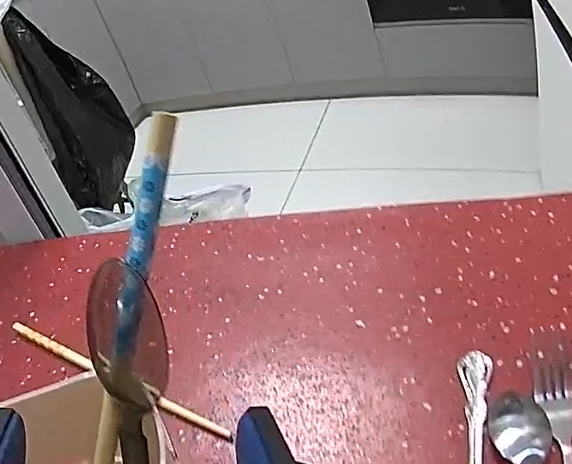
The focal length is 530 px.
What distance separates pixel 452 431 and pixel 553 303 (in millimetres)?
117

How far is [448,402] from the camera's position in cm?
28.0

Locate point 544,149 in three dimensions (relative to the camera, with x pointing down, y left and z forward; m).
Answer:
(-0.212, -0.658, 1.192)

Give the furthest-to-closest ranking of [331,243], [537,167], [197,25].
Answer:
1. [197,25]
2. [537,167]
3. [331,243]

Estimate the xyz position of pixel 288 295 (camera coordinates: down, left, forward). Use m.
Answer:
(0.045, -0.002, 0.375)

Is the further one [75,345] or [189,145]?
[189,145]

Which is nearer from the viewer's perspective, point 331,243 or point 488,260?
point 488,260

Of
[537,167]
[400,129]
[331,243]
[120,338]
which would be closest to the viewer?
[120,338]

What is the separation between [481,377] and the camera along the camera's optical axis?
0.924 ft

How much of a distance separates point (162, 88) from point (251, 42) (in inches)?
18.35

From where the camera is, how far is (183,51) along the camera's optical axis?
1.948 metres

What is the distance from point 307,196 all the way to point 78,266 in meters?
1.057

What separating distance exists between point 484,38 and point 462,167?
1.627 feet

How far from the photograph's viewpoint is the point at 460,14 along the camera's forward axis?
155.2 centimetres

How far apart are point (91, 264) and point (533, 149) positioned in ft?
4.520

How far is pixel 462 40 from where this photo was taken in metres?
1.606

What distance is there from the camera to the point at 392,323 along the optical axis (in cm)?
33.4

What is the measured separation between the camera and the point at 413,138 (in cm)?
159.7

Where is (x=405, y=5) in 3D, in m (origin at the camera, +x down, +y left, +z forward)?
(-0.731, -0.432, 1.591)

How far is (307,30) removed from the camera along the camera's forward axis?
1.762 m

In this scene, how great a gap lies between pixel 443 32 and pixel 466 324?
1536 mm

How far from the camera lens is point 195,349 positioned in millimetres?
350

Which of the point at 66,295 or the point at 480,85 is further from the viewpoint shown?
the point at 480,85
